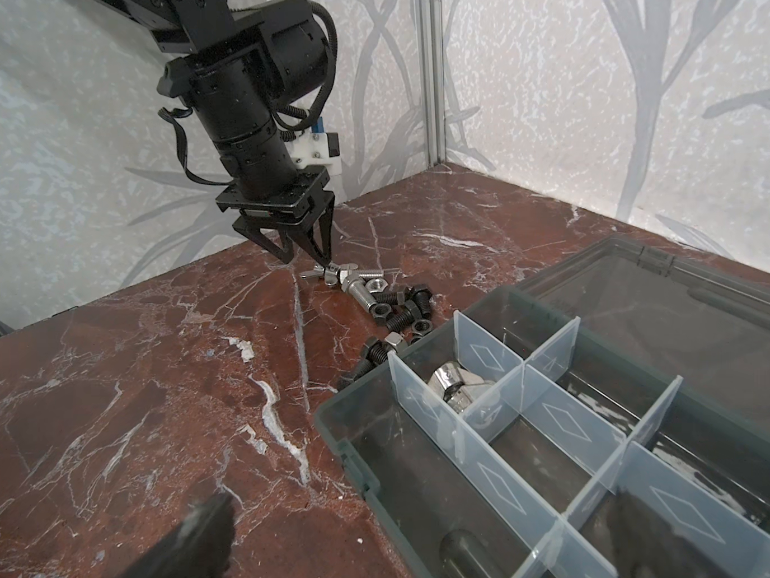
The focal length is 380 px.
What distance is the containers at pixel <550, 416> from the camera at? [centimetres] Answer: About 26.0 centimeters.
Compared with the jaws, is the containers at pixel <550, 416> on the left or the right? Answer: Right!
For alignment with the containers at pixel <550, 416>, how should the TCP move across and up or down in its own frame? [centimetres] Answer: Right by 9.5 centimeters / down by 10.0 centimeters.
